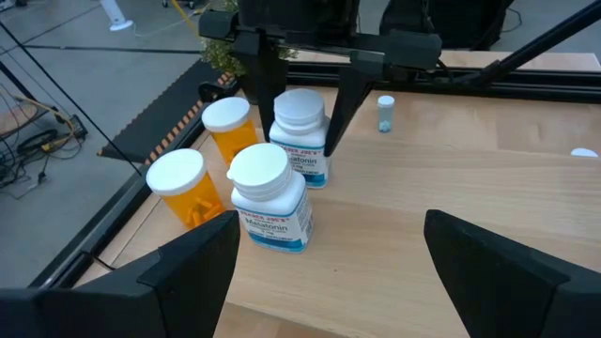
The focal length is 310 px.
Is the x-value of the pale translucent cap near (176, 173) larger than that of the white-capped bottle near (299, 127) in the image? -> no
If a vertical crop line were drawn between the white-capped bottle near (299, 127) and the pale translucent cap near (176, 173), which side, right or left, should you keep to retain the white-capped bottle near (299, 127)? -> right
